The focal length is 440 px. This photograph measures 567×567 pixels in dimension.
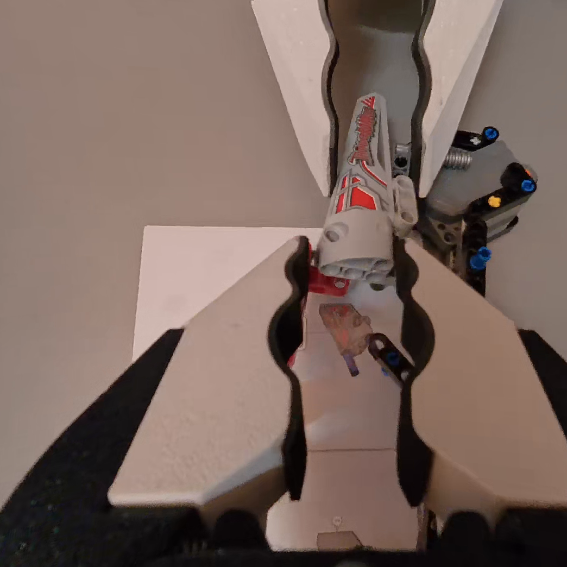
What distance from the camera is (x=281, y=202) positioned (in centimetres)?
21.1

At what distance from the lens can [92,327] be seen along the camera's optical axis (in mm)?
205

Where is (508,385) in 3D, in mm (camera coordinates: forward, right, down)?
(75, 42, 19)

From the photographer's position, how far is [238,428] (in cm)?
7.5

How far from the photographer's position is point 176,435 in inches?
2.99

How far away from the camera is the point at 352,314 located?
196mm

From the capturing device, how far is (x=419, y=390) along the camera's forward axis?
0.08 meters

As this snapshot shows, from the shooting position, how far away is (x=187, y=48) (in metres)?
0.23

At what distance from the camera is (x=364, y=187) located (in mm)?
147

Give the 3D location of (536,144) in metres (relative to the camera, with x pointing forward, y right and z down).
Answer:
(0.207, 0.131, -0.071)

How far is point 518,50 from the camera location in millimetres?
219

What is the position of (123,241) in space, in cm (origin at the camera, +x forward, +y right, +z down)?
(21.3, -6.9, -1.8)
